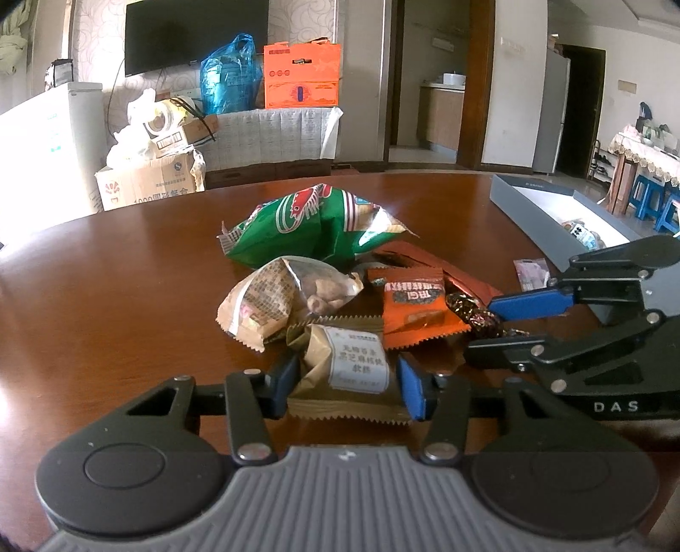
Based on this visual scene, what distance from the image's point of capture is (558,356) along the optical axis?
120 millimetres

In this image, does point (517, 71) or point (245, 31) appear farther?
point (517, 71)

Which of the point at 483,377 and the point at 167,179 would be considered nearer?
the point at 483,377

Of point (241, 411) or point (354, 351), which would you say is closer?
point (241, 411)

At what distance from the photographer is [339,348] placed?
0.449 ft

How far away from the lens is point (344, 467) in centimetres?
5.4

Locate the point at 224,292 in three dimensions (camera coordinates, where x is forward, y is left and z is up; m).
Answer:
(0.231, 0.094, -0.008)

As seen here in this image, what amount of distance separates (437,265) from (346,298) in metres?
0.105

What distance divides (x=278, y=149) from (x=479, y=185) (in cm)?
137.9

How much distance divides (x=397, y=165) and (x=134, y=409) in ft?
8.788

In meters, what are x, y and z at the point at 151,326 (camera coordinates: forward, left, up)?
(0.195, 0.142, -0.032)

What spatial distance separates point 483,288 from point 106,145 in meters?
2.133

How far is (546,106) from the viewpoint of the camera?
2506mm

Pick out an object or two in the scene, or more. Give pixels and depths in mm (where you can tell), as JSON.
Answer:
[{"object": "tan label packet", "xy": [346, 369], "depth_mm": 132}, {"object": "brown nut bag", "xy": [272, 297], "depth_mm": 176}, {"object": "grey box", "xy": [548, 212]}]

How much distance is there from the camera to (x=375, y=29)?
165.9 cm

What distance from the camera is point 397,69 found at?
2990 mm

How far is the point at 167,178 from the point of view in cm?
114.5

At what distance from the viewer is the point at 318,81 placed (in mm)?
1448
